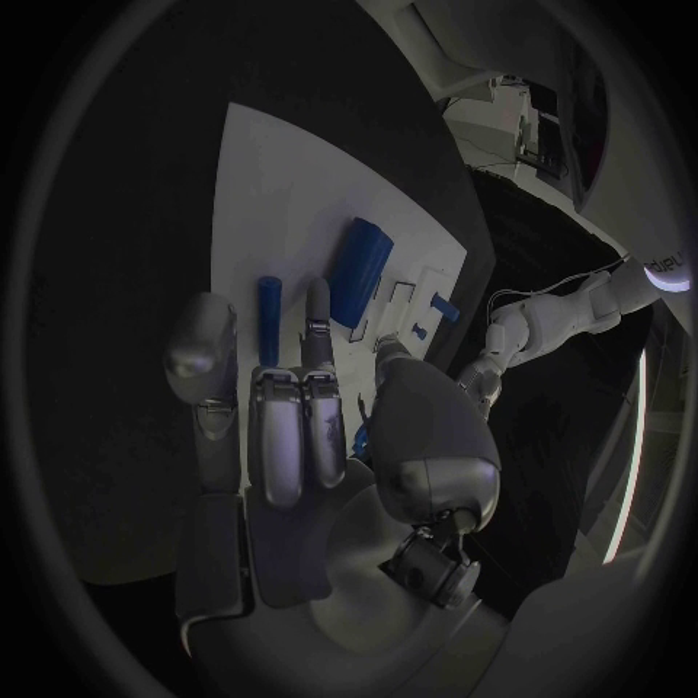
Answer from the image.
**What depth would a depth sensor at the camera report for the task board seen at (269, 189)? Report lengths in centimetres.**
9.2

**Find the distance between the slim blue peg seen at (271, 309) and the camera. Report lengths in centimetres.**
11.2

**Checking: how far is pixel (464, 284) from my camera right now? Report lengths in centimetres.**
38.1

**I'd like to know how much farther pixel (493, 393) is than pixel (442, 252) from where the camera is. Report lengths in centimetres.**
7.6

